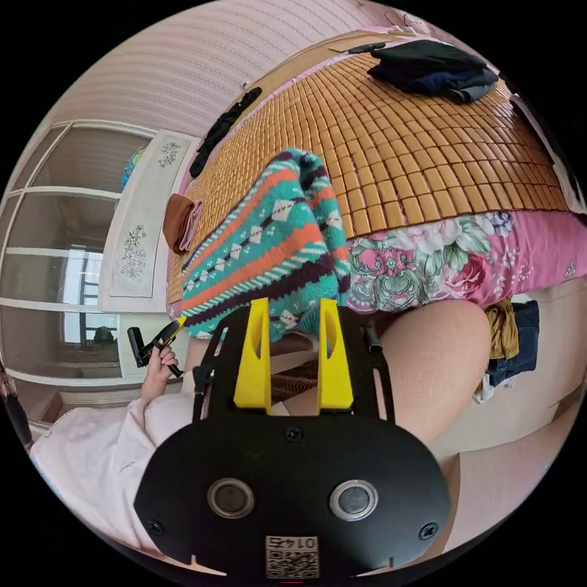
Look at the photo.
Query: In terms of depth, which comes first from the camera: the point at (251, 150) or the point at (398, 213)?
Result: the point at (398, 213)
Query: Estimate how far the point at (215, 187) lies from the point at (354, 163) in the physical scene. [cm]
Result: 69.5 centimetres
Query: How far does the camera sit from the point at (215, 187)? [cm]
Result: 65.7 centimetres
